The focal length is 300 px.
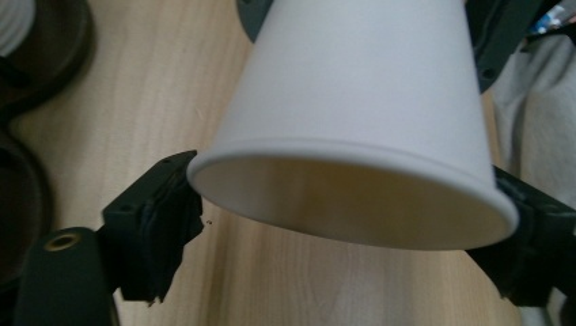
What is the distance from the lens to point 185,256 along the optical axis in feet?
0.472

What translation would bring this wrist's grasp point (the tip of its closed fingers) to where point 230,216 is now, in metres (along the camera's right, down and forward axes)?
(-0.040, 0.020, 0.040)

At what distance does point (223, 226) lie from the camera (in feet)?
0.498

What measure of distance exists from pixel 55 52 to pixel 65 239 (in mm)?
132

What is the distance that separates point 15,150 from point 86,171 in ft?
0.091

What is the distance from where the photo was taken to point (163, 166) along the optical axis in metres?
0.079

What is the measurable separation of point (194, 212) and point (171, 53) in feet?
0.411

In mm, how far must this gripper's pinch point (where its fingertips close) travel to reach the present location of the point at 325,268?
67

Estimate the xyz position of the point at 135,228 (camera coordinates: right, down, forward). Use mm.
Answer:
(-31, 13, 60)

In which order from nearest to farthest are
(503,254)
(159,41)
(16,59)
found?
(503,254) < (16,59) < (159,41)

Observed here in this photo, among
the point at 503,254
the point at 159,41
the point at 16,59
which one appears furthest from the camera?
the point at 159,41

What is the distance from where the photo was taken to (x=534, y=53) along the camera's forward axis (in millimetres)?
235

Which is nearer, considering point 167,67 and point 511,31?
point 511,31

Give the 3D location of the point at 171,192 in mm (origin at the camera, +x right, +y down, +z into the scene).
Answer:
(-28, 7, 71)

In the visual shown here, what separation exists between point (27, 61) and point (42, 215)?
2.92 inches

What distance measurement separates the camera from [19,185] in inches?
4.98

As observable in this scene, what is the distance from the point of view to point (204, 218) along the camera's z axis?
0.151 meters

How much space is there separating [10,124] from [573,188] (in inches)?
11.74

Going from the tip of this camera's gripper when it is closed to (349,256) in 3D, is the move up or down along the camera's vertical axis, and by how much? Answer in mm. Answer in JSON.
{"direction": "down", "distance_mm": 44}

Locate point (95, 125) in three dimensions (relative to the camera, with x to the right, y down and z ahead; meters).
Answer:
(-0.099, -0.019, 0.150)

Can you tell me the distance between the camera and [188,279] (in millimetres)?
141

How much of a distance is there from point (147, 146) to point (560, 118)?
0.841 feet

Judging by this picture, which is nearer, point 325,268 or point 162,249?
point 162,249

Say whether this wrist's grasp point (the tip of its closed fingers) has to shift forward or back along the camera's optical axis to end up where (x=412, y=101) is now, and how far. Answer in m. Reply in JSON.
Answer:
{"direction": "back", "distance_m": 0.062}

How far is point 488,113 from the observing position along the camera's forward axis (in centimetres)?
21.8

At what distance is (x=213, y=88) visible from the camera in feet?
0.558

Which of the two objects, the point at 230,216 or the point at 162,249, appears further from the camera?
the point at 230,216
